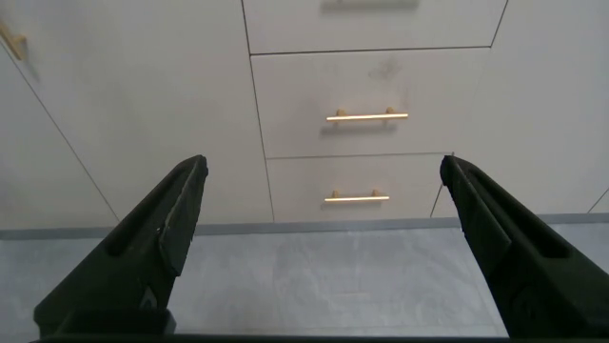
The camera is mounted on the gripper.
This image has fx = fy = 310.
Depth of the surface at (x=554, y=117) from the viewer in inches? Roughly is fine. 25 in
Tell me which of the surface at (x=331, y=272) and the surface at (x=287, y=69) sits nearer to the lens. the surface at (x=287, y=69)
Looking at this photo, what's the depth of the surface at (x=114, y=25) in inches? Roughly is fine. 19 in
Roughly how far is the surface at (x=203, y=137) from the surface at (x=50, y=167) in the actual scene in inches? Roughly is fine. 14 in
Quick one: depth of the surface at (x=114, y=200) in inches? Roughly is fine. 30 in
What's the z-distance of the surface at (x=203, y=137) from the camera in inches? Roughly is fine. 25 in
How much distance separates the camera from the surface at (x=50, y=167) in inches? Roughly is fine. 27 in
